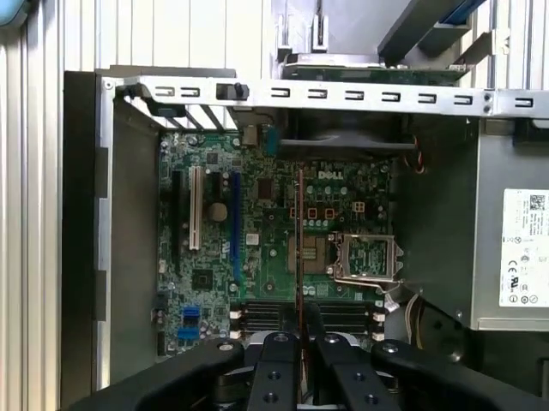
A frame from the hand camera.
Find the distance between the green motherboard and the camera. ~35.8 cm
